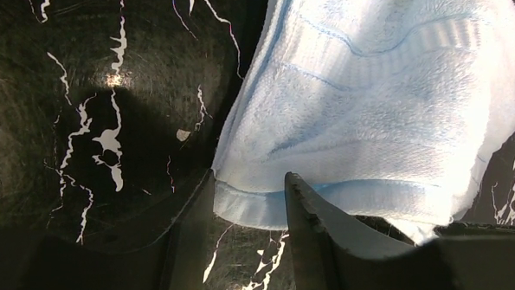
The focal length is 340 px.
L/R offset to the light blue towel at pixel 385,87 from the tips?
My estimate is 70 mm to the right.
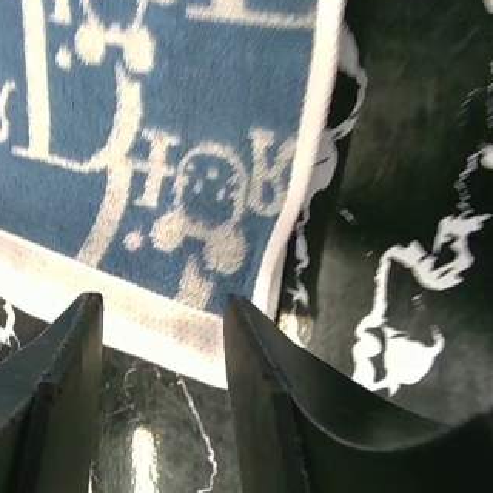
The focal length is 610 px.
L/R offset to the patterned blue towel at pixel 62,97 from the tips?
My estimate is 34 mm to the left.
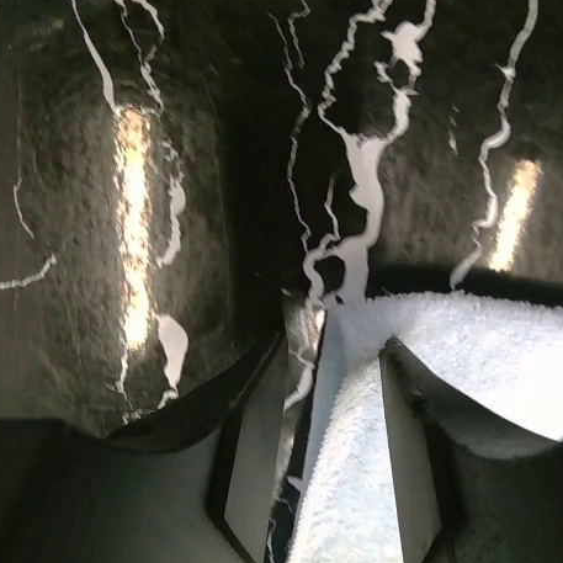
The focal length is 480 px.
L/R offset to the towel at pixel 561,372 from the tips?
My estimate is 81 mm to the right.
